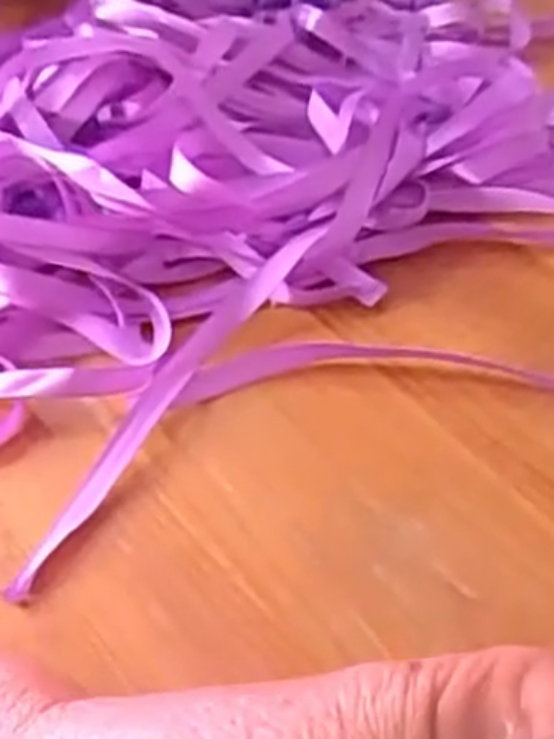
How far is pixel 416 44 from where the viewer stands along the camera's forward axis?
510 mm

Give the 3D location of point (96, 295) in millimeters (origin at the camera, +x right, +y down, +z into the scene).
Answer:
(-64, -26, 404)

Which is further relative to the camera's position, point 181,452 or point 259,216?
point 259,216

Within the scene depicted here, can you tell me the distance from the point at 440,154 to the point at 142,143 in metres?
0.118

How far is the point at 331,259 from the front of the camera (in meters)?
0.402

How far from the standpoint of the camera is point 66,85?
0.456m

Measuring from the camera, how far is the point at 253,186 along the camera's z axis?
0.415 metres

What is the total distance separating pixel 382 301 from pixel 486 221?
5.5cm

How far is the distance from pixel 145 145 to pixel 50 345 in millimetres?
97

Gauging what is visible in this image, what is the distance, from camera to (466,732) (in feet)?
0.427

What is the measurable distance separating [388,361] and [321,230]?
0.198 ft

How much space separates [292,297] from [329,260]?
1.9 centimetres

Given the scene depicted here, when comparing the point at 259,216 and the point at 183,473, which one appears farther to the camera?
the point at 259,216

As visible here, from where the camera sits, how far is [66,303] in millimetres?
403

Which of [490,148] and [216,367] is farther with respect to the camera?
[490,148]

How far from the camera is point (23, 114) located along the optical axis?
17.78 inches

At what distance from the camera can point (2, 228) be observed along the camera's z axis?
40.3cm

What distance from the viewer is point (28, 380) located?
1.233 ft

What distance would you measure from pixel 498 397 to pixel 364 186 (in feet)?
0.325

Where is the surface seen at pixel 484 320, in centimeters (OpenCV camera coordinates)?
(7.5, -1.8, 39.4)

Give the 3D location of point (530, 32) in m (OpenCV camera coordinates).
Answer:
(0.114, -0.150, 0.503)
